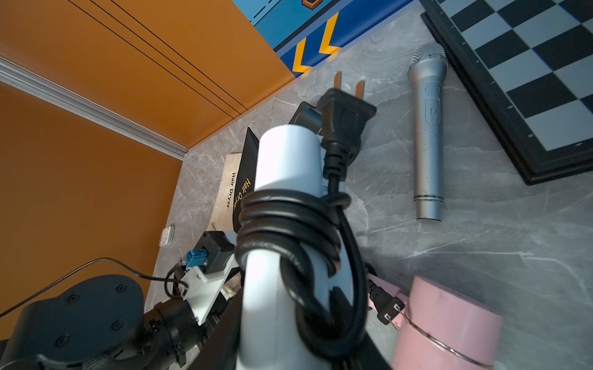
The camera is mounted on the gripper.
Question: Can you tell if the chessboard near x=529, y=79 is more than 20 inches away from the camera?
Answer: No.

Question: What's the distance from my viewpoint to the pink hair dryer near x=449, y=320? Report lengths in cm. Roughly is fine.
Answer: The depth of the pink hair dryer near x=449, y=320 is 17 centimetres.

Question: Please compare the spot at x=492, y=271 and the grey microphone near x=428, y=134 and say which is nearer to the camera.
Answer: Checking the spot at x=492, y=271 against the grey microphone near x=428, y=134, the one with less depth is the spot at x=492, y=271.

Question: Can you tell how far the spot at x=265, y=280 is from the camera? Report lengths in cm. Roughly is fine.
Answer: From the viewpoint of this photo, the spot at x=265, y=280 is 7 centimetres away.

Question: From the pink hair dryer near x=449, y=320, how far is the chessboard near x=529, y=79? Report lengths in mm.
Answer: distance from the pink hair dryer near x=449, y=320 to the chessboard near x=529, y=79 is roughly 238 millimetres

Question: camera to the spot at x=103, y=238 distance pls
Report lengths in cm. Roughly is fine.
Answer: The spot at x=103, y=238 sits 67 centimetres from the camera.

